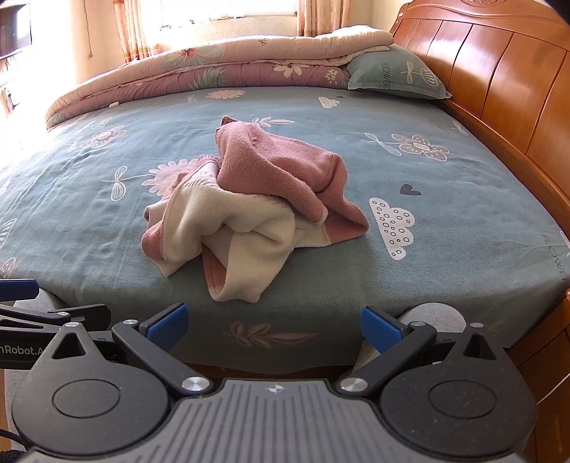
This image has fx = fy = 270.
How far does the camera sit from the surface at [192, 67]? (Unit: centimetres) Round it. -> Estimated at 96 cm.
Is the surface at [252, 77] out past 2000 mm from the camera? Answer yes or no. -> No
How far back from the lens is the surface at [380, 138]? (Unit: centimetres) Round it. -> Its depth is about 61 cm.
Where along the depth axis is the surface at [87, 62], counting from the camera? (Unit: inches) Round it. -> 65 in or so.
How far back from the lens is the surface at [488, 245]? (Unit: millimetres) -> About 342 mm from the camera.
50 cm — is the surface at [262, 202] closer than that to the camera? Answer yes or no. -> Yes
